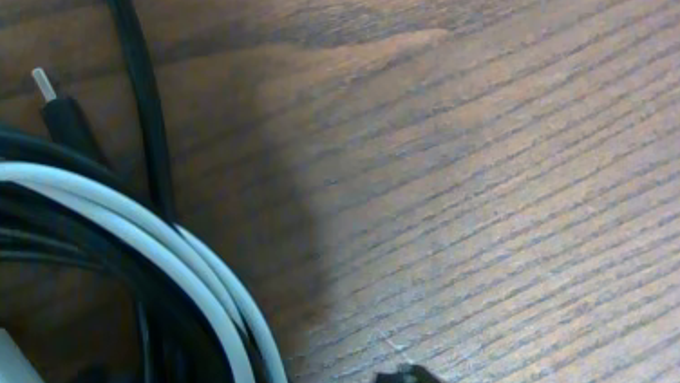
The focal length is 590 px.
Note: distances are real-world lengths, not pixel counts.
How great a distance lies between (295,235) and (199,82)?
0.038m

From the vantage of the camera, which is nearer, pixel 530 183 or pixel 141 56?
pixel 141 56

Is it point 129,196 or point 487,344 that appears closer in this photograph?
point 129,196

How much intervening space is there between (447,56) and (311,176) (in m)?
0.041

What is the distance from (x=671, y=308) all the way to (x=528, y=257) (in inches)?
1.48

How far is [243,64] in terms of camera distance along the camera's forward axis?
12.2cm

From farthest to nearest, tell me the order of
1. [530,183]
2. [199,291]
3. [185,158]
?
[530,183] → [185,158] → [199,291]

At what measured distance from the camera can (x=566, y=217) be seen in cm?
14.0

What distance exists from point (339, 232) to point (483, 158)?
3.7 centimetres

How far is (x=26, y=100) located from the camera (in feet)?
0.360

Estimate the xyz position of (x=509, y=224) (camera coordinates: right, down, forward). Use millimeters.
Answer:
(37, 7, 136)

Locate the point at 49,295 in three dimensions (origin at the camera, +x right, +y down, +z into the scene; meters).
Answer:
(-0.057, 0.021, 0.109)

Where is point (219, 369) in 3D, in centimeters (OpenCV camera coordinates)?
(-2.1, 3.1, 9.9)

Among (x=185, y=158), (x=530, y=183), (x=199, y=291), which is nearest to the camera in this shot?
(x=199, y=291)

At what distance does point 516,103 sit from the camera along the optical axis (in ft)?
0.454

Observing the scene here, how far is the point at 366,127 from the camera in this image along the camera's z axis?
5.05 inches

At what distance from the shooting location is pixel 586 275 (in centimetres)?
14.1

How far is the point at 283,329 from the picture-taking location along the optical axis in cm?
12.1

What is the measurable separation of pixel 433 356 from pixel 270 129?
0.060 metres

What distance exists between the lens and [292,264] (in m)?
0.123

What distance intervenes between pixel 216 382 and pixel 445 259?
0.058 metres

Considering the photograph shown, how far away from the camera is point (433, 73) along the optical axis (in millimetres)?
133
